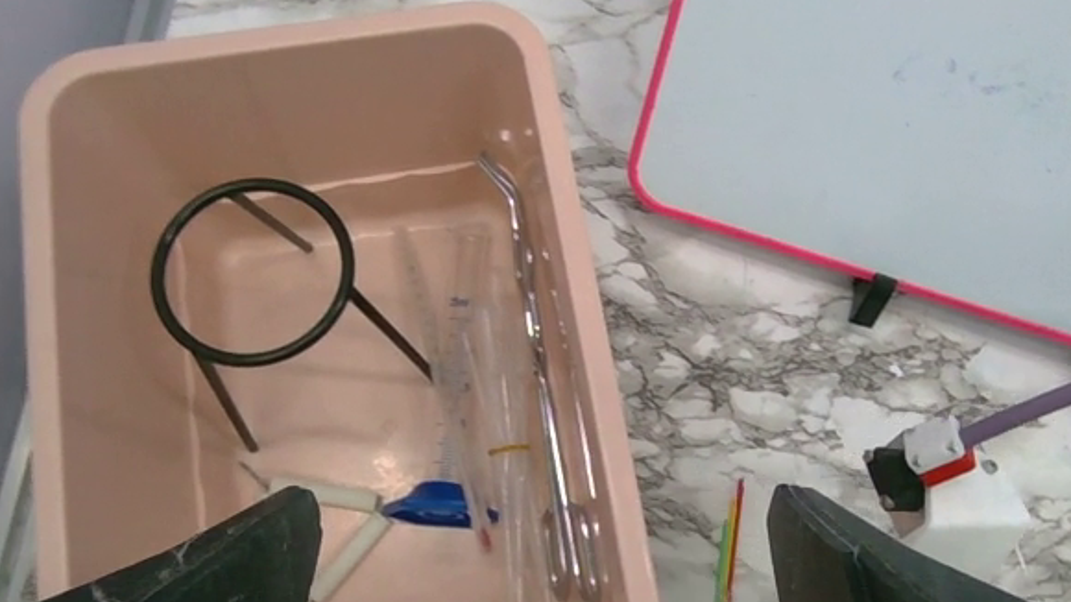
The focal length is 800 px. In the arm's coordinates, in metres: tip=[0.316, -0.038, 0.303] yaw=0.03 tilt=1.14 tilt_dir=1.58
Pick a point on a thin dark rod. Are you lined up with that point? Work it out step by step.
Thin dark rod: at (213, 375)
Spot straight below the gripper: (535, 579)
Offset right in the picture ≈ -0.141 m
Offset up in the picture ≈ 0.080 m
Picture right, in the arm's axes = (cos(yaw), sin(yaw)) = (cos(0.03), sin(0.03)) = (1.000, 0.030)
Picture up, in the arm's axes = (-sin(yaw), cos(yaw)) = (-0.030, 1.000)
Move = offset right * picture right + offset up * picture up = -0.141 * (1.000, 0.030) + 0.080 * (-0.030, 1.000) = (-0.143, 0.076) m
Goal = tip + move = (0.316, -0.038) + (-0.143, 0.076) = (0.173, 0.038) m
Distance to move = sqrt((-0.143)^2 + 0.076^2) = 0.162 m
Lined up (within 0.02 m)? 0.162 >= 0.02, so no
